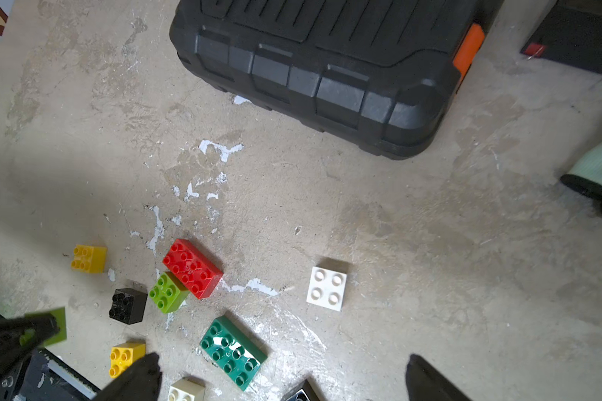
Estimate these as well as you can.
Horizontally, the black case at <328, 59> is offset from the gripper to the right.
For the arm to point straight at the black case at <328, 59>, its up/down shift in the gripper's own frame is 107 mm up.
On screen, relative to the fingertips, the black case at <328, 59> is higher.
